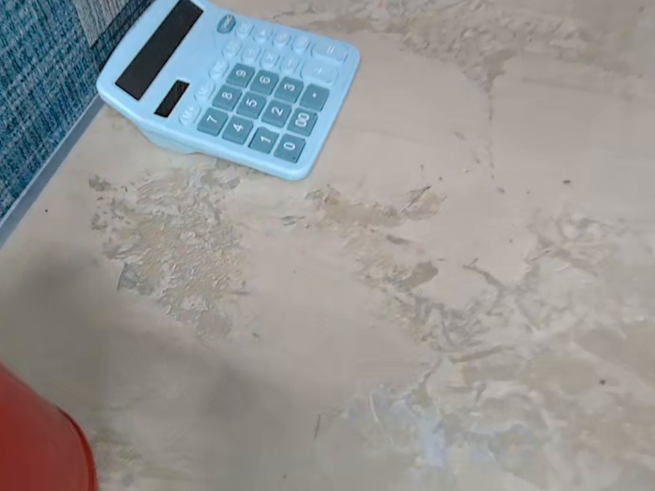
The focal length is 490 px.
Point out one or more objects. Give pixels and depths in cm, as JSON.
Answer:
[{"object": "blue calculator", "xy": [229, 86], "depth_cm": 32.7}]

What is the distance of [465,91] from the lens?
1.185 ft

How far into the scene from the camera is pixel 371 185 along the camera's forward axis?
1.023 feet

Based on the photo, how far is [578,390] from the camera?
0.245 m

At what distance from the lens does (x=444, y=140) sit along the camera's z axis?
13.15 inches

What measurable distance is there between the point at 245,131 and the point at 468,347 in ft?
0.569

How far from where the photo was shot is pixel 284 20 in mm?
415

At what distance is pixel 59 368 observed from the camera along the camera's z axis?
234 mm

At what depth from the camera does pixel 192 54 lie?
13.16 inches

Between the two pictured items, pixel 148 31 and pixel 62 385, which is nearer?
pixel 62 385

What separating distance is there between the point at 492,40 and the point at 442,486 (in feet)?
0.982

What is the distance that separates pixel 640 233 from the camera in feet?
0.969

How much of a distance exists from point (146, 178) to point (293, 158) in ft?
0.327

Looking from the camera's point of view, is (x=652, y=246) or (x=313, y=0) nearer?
(x=652, y=246)

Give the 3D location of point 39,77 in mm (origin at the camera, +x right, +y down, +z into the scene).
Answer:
(-231, -127, 360)

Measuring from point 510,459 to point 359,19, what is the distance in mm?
319

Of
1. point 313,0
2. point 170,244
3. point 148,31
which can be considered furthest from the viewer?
point 313,0

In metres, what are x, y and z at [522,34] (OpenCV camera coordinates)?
(0.133, -0.141, 0.398)
